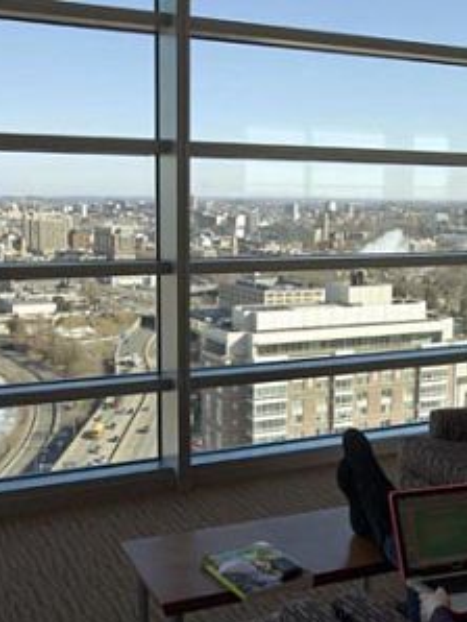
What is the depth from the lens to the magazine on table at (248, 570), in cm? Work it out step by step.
Opposite edges: (203, 562), (306, 573)
Real span parallel to the image plane ≈ 31.0 cm
Span in the image = sqrt((306 - 203)^2 + (573 - 562)^2) = 104 px
Focal length ≈ 900 px
Depth = focal length * real span / span in the image = 900 * 31.0 / 104 = 268.3 cm
